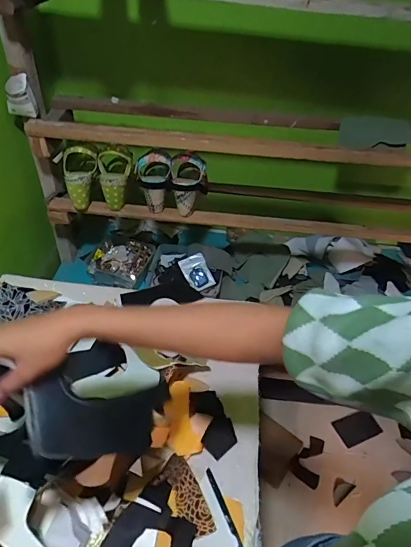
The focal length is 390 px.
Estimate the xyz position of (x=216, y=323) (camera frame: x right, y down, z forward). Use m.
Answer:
(0.012, 0.052, 0.407)

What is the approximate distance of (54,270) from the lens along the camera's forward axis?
1143mm

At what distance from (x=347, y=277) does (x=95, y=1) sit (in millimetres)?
951

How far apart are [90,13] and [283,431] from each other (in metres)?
1.371

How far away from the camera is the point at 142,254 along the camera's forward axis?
111.0cm

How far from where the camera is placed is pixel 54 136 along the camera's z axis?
0.834 m

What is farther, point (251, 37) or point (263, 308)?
point (251, 37)

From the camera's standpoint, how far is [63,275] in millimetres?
1157

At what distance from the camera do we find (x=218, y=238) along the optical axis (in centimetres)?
127.5

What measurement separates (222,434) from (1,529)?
1.121 feet

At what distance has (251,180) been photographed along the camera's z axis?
105.0cm

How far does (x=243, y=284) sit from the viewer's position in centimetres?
112.3

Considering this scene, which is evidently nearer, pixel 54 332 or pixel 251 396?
pixel 54 332

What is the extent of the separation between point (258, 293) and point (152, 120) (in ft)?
1.765

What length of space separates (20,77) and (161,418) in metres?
0.723

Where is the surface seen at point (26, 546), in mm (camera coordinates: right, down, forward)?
(-216, 329, 471)

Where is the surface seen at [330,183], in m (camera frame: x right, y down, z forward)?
(0.362, -0.260, 1.127)

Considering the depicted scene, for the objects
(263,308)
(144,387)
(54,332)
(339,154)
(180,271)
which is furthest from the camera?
(180,271)

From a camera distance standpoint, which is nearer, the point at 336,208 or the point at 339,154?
the point at 339,154

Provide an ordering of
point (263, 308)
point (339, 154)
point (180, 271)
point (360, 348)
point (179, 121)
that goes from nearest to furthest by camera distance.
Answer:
point (360, 348) < point (263, 308) < point (339, 154) < point (179, 121) < point (180, 271)

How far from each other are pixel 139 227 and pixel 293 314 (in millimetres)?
969

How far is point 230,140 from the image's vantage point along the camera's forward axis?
81.8 cm

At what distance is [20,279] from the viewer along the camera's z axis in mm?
887
